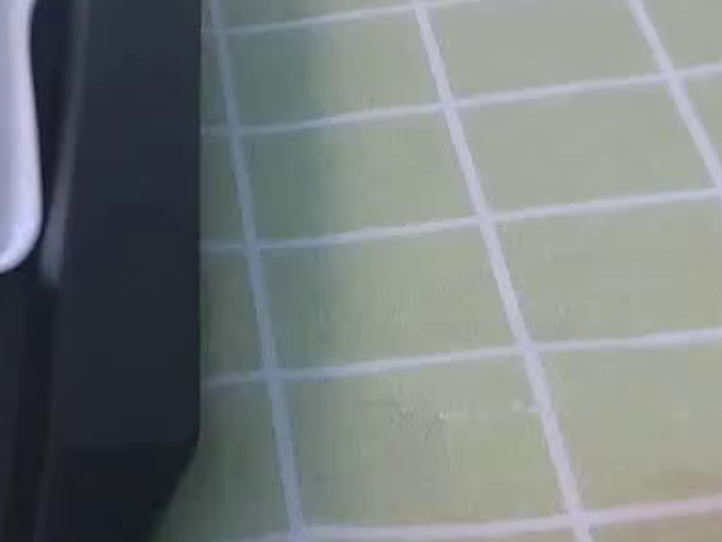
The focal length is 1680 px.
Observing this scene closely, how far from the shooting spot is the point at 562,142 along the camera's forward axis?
400 mm

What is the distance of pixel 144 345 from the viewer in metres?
0.314

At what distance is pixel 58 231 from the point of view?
13.63 inches

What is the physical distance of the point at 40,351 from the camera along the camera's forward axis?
1.133 feet

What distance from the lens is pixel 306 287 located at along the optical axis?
36.9 centimetres

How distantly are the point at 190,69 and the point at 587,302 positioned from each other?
101mm

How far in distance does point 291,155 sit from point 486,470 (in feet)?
0.354

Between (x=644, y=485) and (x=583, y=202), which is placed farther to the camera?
(x=583, y=202)

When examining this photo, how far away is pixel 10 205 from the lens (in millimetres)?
366

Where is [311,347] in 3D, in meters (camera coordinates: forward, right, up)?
(0.356, -0.010, -0.016)

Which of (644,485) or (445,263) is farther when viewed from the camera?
(445,263)

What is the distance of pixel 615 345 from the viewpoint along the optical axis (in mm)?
352

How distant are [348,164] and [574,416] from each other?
3.61 inches

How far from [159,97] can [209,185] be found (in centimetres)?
3.1

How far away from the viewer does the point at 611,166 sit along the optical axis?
0.393 m

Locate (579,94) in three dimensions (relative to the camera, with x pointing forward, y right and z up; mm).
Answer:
(413, 51, 42)

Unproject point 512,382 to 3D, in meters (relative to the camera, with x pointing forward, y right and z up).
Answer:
(0.345, 0.030, -0.022)

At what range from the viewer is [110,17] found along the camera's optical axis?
1.290 feet

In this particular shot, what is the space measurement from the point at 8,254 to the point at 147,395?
0.074m

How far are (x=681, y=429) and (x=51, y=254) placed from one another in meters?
0.129
